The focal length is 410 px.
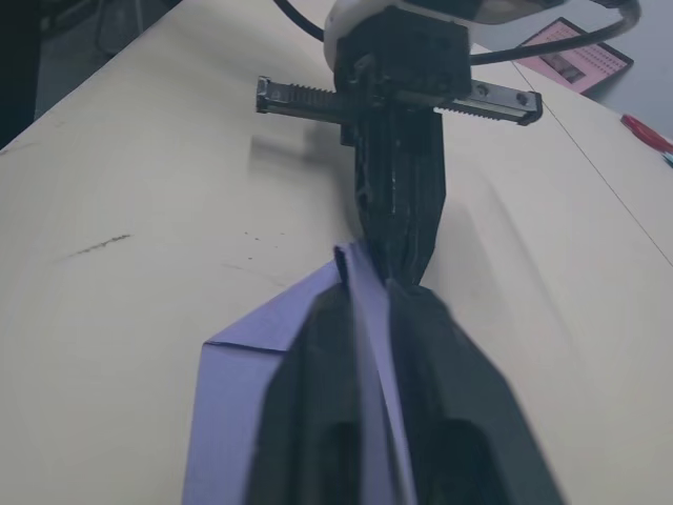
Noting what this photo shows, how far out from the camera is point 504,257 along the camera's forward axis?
0.208 m

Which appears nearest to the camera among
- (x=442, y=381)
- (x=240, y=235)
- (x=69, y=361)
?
(x=442, y=381)

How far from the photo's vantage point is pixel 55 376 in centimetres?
9.1

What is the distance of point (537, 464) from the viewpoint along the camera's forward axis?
5.9 cm

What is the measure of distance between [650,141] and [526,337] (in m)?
0.510

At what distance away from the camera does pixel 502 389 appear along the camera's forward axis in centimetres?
6.7

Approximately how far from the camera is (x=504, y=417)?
6.2 centimetres

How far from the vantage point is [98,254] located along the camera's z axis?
11.4 centimetres

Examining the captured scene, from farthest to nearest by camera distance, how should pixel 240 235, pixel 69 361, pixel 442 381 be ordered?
pixel 240 235 → pixel 69 361 → pixel 442 381

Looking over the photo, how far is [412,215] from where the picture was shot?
0.488 feet

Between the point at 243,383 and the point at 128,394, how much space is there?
1.05 inches

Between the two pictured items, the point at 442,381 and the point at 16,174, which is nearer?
the point at 442,381

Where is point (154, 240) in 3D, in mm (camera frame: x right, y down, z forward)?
(-56, -3, 126)

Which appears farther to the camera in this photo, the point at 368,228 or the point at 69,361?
the point at 368,228

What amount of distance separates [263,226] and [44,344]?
0.075 metres

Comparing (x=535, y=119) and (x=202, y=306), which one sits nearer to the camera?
(x=202, y=306)

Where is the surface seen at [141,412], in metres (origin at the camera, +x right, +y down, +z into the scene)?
(-0.045, 0.038, 0.094)

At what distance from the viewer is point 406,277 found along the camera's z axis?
0.482 feet

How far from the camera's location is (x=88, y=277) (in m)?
0.109

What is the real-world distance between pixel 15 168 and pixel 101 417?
0.081m

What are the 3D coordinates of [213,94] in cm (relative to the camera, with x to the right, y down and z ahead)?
(-5.6, -7.1, 18.9)

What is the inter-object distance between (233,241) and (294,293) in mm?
28

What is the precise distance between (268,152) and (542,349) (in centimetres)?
14.4
